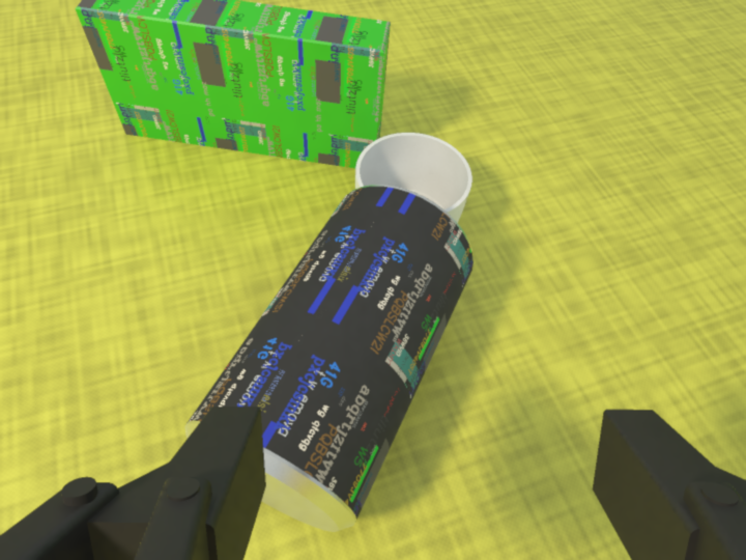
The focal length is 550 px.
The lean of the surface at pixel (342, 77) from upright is 0°.
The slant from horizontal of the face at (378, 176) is 85°.
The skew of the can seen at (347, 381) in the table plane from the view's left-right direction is 64°.
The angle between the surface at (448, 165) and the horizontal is 87°.
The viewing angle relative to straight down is 34°.
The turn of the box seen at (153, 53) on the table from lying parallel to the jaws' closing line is 8°.
